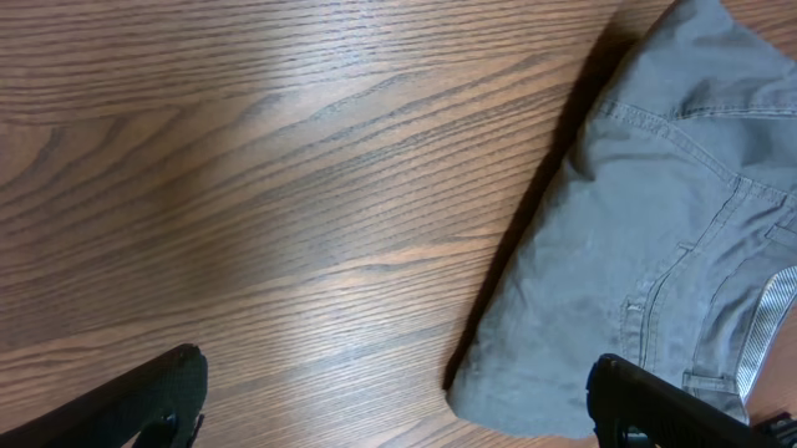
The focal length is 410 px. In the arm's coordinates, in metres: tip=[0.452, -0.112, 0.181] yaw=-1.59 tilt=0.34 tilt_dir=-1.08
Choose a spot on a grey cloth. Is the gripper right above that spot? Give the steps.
Grey cloth: pixel (649, 279)
Where the gripper would land: (314, 195)
Error right in the image ≈ 0.279 m
Error up in the image ≈ -0.084 m
Image right, in the arm's axes = (cos(yaw), sin(yaw)) = (cos(-1.59), sin(-1.59)) = (-0.019, -1.000)
Image up, in the arm's axes = (-sin(yaw), cos(yaw)) = (1.000, -0.019)
Move = error right · image right + error up · image up = 0.279 · (-0.019, -1.000) + (-0.084) · (1.000, -0.019) = (-0.089, -0.277) m
Target = tip + move = (0.452, -0.112) + (-0.089, -0.277) = (0.363, -0.389) m
Distance to move = √((-0.089)² + (-0.277)²) = 0.291 m
Lined up (within 0.02 m)? 0.291 ≥ 0.02, so no
